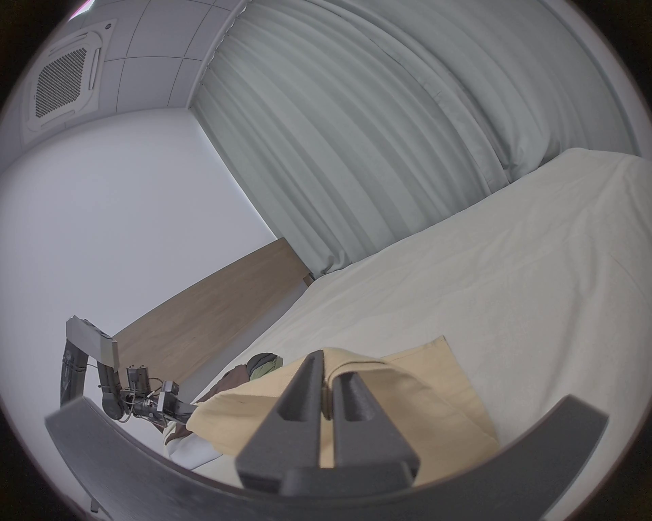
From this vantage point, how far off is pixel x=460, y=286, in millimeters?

Maybe 342 millimeters.

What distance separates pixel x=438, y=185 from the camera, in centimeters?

It's roughly 80.6 centimeters from the lens.

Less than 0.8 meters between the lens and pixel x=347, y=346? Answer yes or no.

yes

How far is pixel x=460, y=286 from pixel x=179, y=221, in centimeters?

About 154.5 centimeters apart.

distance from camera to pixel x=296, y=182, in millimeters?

About 1185 millimeters.

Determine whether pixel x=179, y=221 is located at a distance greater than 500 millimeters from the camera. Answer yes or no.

yes

